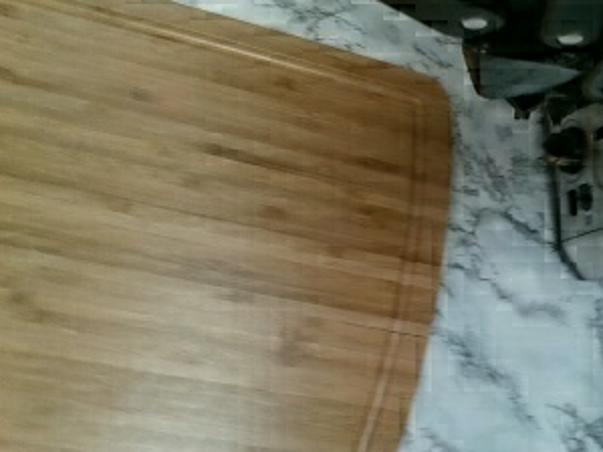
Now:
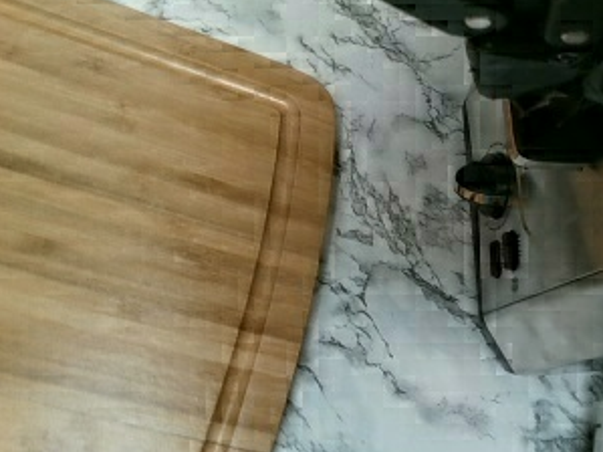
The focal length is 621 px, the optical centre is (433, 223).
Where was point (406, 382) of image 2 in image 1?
[507, 290]
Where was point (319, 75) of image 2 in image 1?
[431, 72]
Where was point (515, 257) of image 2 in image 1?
[588, 201]
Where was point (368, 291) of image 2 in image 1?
[477, 229]
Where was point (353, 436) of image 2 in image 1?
[478, 327]
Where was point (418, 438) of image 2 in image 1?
[520, 327]
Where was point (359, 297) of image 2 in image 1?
[472, 234]
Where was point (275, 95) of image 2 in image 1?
[408, 94]
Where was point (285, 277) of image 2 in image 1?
[426, 223]
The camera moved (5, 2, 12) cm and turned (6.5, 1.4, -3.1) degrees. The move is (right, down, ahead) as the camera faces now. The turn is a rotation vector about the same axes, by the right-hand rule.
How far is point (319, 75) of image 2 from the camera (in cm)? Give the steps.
In image 1: (431, 72)
Lens distortion: small
With the camera's turn undone = (431, 72) rotated by (-6.5, -1.4, 3.1) degrees = (422, 145)
Shift in x = 422 - 319 = 103 px
Pixels from centre = 422 - 433 = -11 px
Depth = (focal length * move right - pixels from centre * move ahead) / shift = (621 * 5 - (-11) * 12) / 103 = (3105 - (-132)) / 103 = 3237 / 103 = 31.4 cm
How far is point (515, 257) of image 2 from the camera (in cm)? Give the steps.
In image 1: (588, 201)
Lens distortion: small
With the camera's turn undone = (588, 201) rotated by (-6.5, -1.4, 3.1) degrees = (571, 279)
Shift in x = 571 - 515 = 56 px
Pixels from centre = 571 - 433 = 138 px
Depth = (focal length * move right - pixels from centre * move ahead) / shift = (621 * 5 - 138 * 12) / 56 = (3105 - 1656) / 56 = 1449 / 56 = 25.9 cm
